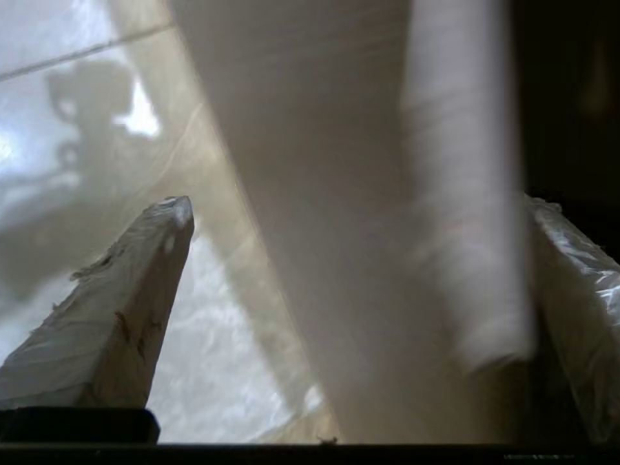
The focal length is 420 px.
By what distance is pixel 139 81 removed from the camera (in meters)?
0.429

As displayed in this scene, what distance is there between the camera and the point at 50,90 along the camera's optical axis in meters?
0.408

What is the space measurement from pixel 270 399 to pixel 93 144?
1.319 ft

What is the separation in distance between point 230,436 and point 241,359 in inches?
5.01

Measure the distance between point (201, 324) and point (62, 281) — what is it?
16.4 cm

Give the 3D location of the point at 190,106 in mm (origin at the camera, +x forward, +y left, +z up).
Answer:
(451, 129, 135)

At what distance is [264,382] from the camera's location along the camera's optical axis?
0.581m

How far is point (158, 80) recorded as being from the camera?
0.434 meters

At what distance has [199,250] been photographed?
1.642ft

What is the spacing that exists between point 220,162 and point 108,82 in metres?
0.136

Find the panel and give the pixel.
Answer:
[369,226]

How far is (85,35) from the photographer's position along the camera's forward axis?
15.89 inches

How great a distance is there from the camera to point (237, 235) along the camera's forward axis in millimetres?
508

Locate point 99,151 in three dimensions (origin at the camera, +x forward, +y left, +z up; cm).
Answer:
(43.6, 21.9, 8.4)

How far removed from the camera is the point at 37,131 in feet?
1.361
